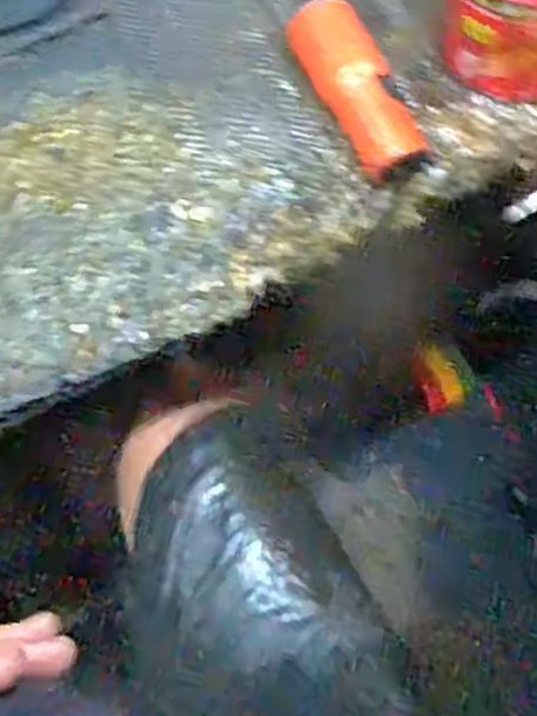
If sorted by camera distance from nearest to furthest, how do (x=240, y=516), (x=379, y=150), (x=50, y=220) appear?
(x=379, y=150)
(x=50, y=220)
(x=240, y=516)

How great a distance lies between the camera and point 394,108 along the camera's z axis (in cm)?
46.1

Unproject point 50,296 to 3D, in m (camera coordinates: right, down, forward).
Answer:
(-0.132, -0.040, 0.490)

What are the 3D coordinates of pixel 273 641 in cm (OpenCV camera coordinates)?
(0.3, 16.7, 55.0)

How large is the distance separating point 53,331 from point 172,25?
23.2 cm

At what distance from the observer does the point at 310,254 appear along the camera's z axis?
1.614 feet

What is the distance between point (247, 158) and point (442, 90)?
13.9cm

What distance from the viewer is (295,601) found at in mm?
560

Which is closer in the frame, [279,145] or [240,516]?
[279,145]

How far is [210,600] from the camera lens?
562 mm

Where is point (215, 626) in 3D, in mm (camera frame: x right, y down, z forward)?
(-32, 159, 555)

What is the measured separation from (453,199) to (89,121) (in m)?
0.25

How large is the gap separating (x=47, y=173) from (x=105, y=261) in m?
0.08

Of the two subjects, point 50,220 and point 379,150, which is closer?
point 379,150

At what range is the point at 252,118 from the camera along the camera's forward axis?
1.675 feet

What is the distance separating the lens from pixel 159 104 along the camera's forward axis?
0.52 metres

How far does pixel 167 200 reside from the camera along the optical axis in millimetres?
498

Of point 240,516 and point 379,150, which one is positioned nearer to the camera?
point 379,150

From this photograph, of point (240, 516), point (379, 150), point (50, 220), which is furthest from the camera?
point (240, 516)

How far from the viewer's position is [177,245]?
49.3 centimetres

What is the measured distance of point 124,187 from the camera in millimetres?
502

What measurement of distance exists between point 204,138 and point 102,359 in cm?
15.4

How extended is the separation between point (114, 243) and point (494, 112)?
0.26m
